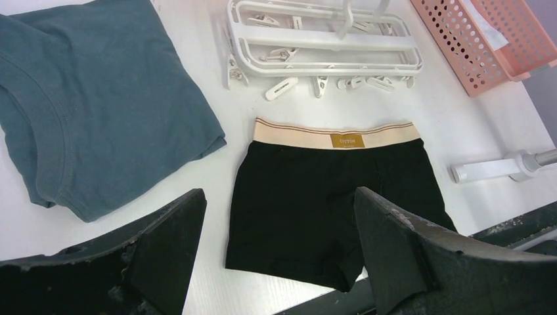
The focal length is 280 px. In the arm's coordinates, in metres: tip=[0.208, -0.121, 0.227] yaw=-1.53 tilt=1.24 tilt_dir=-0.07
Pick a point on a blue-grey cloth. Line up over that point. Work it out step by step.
Blue-grey cloth: at (109, 121)
Going straight down, the gripper lands at: (227, 231)
Offset right in the image ~ -0.140 m
Offset up in the image ~ 0.114 m
Image right, in the arm's axes = (cos(yaw), sin(yaw)) = (cos(-1.53), sin(-1.53)) = (0.041, -0.999)
Image up, in the arm's axes = (-sin(yaw), cos(yaw)) = (0.999, 0.041)
Move = offset right * image right + offset up * image up = -0.140 * (0.041, -0.999) + 0.114 * (0.999, 0.041) = (0.108, 0.145) m
New position = tip + move = (0.208, -0.121) + (0.108, 0.145) = (0.316, 0.024) m
Length of the move = sqrt(0.108**2 + 0.145**2) = 0.181 m
Lined up before moving (within 0.02 m)? 0.181 >= 0.02, so no
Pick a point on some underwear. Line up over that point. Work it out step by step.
Underwear: at (306, 167)
Going straight down, the gripper lands at: (227, 231)
Offset right in the image ~ 0.106 m
Offset up in the image ~ 0.091 m
Image right, in the arm's axes = (cos(yaw), sin(yaw)) = (cos(-1.53), sin(-1.53)) = (0.041, -0.999)
Image up, in the arm's axes = (-sin(yaw), cos(yaw)) = (0.999, 0.041)
Move = offset right * image right + offset up * image up = 0.106 * (0.041, -0.999) + 0.091 * (0.999, 0.041) = (0.095, -0.102) m
New position = tip + move = (0.208, -0.121) + (0.095, -0.102) = (0.303, -0.223) m
Length of the move = sqrt(0.095**2 + (-0.102)**2) = 0.139 m
Lined up before moving (within 0.02 m)? 0.139 >= 0.02, so no
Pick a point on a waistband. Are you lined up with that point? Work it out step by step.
Waistband: at (273, 134)
Going straight down, the gripper lands at: (227, 231)
Offset right in the image ~ 0.057 m
Offset up in the image ~ 0.134 m
Image right, in the arm's axes = (cos(yaw), sin(yaw)) = (cos(-1.53), sin(-1.53)) = (0.041, -0.999)
Image up, in the arm's axes = (-sin(yaw), cos(yaw)) = (0.999, 0.041)
Move = offset right * image right + offset up * image up = 0.057 * (0.041, -0.999) + 0.134 * (0.999, 0.041) = (0.136, -0.051) m
New position = tip + move = (0.208, -0.121) + (0.136, -0.051) = (0.344, -0.172) m
Length of the move = sqrt(0.136**2 + (-0.051)**2) = 0.145 m
Lined up (within 0.02 m)? 0.145 >= 0.02, so no
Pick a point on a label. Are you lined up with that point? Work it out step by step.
Label: at (343, 140)
Going straight down, the gripper lands at: (227, 231)
Offset right in the image ~ 0.169 m
Offset up in the image ~ 0.138 m
Image right, in the arm's axes = (cos(yaw), sin(yaw)) = (cos(-1.53), sin(-1.53)) = (0.041, -0.999)
Image up, in the arm's axes = (-sin(yaw), cos(yaw)) = (0.999, 0.041)
Move = offset right * image right + offset up * image up = 0.169 * (0.041, -0.999) + 0.138 * (0.999, 0.041) = (0.145, -0.163) m
New position = tip + move = (0.208, -0.121) + (0.145, -0.163) = (0.353, -0.284) m
Length of the move = sqrt(0.145**2 + (-0.163)**2) = 0.218 m
Lined up (within 0.02 m)? 0.218 >= 0.02, so no
